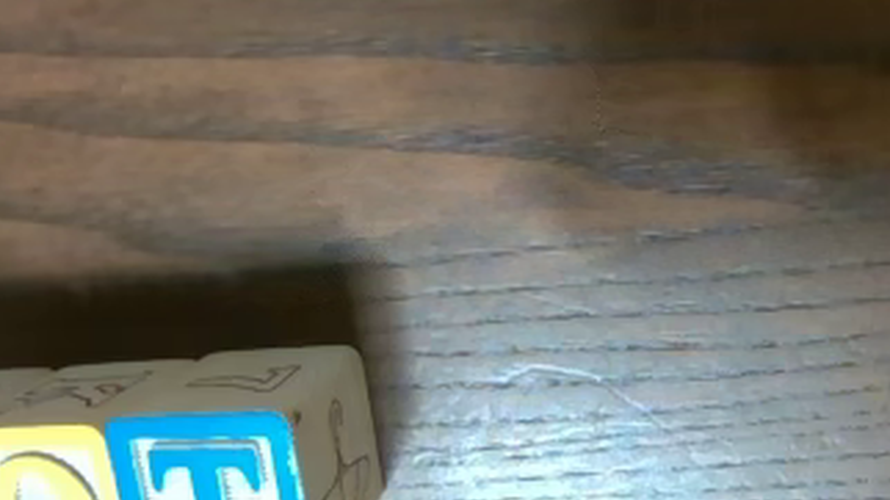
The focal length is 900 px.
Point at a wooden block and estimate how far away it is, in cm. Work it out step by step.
Position in the image: (247, 459)
Edges: (122, 496), (374, 446)
Apparent span = √((374 − 122)² + (496 − 446)²) = 257 px
True span ≈ 4.0 cm
Depth = focal length × true span / apparent span = 900 × 4.0 / 257 = 14.0 cm
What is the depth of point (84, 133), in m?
0.15
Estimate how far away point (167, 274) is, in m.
0.16
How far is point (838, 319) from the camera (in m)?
0.14
